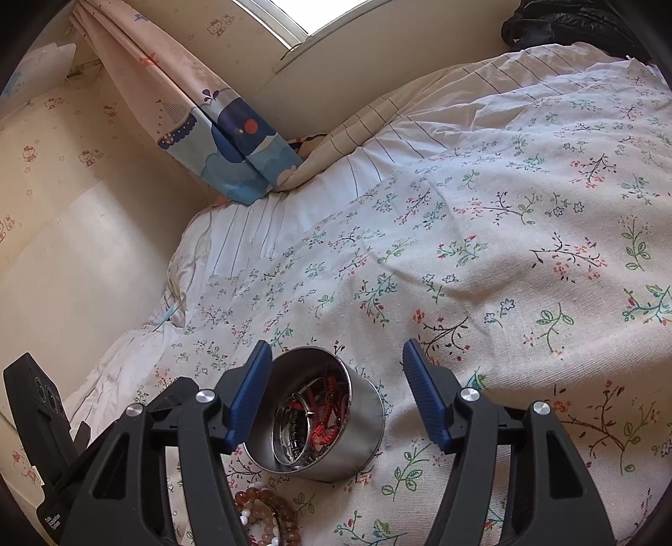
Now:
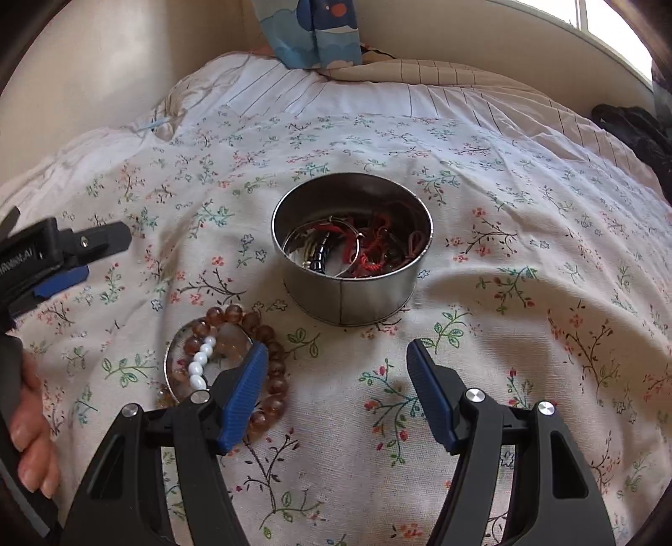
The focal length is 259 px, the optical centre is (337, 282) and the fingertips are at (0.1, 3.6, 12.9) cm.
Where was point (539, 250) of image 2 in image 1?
[494, 329]
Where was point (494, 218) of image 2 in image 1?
[435, 316]
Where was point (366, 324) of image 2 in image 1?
[349, 477]
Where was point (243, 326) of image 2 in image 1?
[261, 500]
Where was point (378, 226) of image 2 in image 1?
[326, 389]
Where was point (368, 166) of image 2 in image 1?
[318, 310]
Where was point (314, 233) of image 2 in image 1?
[290, 410]
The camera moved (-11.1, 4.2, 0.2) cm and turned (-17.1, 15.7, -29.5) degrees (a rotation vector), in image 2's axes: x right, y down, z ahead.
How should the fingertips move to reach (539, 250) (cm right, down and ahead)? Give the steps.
Match in image 1: (494, 329)
Lens distortion: too large to triangulate
Depth by eye ≈ 14.8 cm
Right of the camera ≈ 15.0 cm
Down from the camera ≈ -2.4 cm
Offset = (right, down, depth) - fingertips = (15.0, -2.4, 14.8) - (0.1, 3.6, 12.9) = (14.9, -6.0, 1.9) cm
Between the fingers? no
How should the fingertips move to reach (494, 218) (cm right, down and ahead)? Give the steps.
Match in image 1: (435, 316)
Lens distortion: too large to triangulate
Depth by eye ≈ 17.2 cm
Right of the camera ≈ 12.4 cm
Down from the camera ≈ -5.0 cm
Offset = (right, down, depth) - fingertips = (12.4, -5.0, 17.2) - (0.1, 3.6, 12.9) = (12.3, -8.6, 4.3) cm
Between the fingers? no
